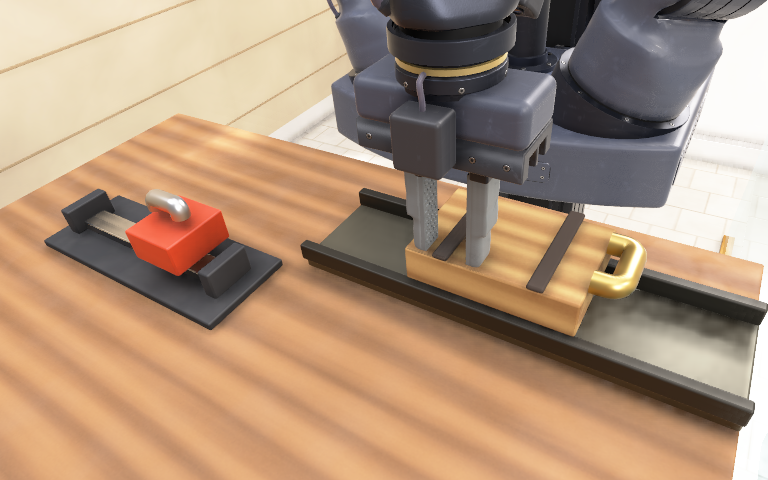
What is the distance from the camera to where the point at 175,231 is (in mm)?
441

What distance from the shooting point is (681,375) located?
1.087 ft

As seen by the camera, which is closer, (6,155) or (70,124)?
(6,155)

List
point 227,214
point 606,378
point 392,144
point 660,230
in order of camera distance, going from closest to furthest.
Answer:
1. point 392,144
2. point 606,378
3. point 227,214
4. point 660,230

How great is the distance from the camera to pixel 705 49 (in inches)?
21.34

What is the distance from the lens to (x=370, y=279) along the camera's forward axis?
43.6 cm

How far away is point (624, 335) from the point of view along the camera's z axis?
379 mm

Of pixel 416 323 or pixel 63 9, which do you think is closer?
pixel 416 323

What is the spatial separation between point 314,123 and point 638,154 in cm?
200.0

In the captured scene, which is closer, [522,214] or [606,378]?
[606,378]

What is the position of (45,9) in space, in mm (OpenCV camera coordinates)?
(-870, -592, 1380)

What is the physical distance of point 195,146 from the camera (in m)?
0.68

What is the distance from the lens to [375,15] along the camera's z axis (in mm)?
680

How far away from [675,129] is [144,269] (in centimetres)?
56.3

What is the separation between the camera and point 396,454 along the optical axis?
337 mm

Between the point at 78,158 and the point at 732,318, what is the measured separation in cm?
166.4

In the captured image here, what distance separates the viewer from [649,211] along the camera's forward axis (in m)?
1.74

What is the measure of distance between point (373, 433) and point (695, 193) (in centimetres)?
180.6

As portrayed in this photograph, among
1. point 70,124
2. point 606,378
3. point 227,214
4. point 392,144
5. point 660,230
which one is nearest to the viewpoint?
point 392,144

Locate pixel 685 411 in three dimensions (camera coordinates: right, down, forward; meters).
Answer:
(0.192, 0.109, 0.343)

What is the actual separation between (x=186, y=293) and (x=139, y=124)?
1.44 metres

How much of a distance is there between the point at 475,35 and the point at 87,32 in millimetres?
1563

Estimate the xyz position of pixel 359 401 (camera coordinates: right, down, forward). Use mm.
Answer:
(-17, 111, 369)
